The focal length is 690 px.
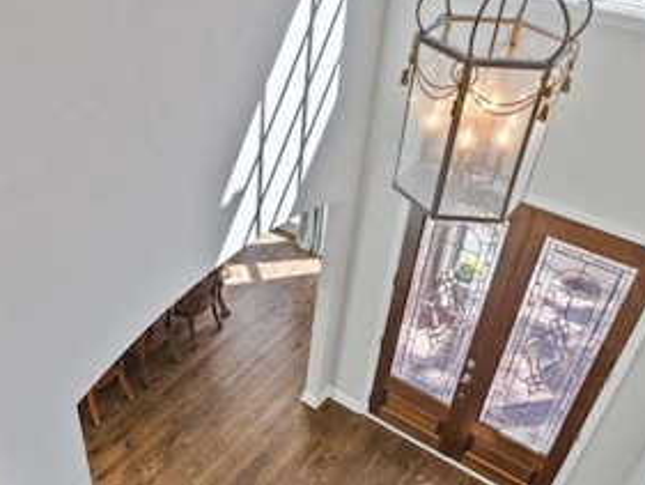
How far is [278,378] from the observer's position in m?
5.75

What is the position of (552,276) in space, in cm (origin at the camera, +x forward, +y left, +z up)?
(417, -130, -22)

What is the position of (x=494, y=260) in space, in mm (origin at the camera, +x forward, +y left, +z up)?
(4350, -1021, -132)

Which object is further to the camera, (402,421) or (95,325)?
(402,421)

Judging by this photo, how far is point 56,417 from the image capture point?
2.83 metres

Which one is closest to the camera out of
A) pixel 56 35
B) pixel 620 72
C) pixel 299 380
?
pixel 56 35

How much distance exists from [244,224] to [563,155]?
5.48ft

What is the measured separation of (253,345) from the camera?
607 cm

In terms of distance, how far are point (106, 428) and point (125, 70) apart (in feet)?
11.3

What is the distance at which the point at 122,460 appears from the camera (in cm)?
482

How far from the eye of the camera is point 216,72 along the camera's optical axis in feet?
9.63

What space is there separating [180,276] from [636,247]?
2334 mm

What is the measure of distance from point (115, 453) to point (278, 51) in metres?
3.21

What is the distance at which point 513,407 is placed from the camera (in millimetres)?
4699

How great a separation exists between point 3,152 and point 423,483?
12.8 feet

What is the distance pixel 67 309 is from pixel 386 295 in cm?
270

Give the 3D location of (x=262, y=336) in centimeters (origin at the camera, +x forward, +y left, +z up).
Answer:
(619, 56, -87)

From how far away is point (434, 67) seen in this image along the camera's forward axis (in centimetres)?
217

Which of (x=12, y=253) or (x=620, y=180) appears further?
(x=620, y=180)

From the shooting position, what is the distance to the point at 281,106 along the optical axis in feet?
11.4

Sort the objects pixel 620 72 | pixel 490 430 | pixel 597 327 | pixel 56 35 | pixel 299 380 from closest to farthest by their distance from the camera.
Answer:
pixel 56 35, pixel 620 72, pixel 597 327, pixel 490 430, pixel 299 380

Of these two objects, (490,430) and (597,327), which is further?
(490,430)

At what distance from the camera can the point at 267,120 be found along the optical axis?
340 cm
